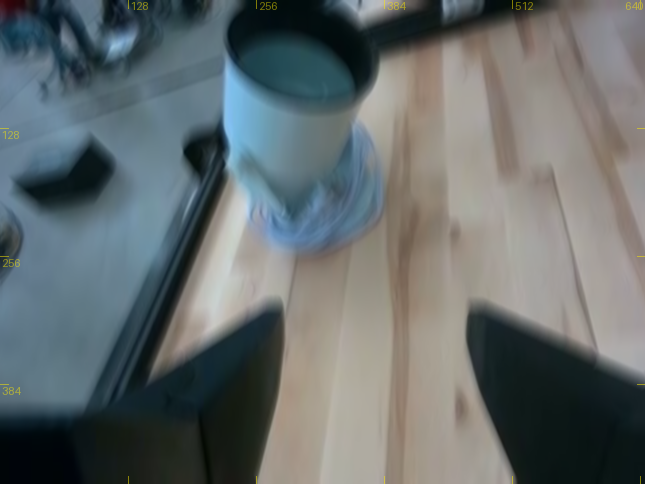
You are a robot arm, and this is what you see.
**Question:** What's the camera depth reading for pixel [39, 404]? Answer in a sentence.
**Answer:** It's about 1.74 metres away.

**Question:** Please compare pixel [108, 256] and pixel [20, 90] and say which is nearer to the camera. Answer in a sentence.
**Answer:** I'd say pixel [108, 256].

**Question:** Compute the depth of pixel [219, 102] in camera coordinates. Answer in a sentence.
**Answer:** It's 2.80 metres away.

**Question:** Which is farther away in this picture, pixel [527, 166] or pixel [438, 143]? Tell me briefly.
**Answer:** Pixel [438, 143], I'd say.

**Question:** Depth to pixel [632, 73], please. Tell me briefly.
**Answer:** Roughly 0.39 metres.

